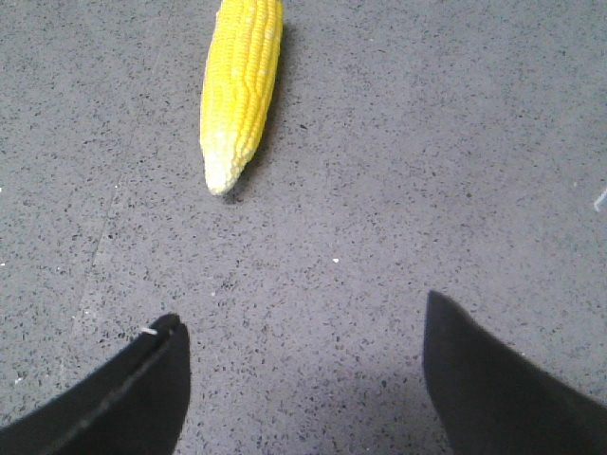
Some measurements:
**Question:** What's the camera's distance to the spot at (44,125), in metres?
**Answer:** 0.346 metres.

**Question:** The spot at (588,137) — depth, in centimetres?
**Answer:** 34.1 centimetres.

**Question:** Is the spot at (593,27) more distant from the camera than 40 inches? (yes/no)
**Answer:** No.

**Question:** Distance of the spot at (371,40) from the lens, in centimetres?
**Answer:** 39.8 centimetres.

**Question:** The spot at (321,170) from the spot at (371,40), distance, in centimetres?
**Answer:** 14.6 centimetres.

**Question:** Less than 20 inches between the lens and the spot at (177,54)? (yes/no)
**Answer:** Yes.

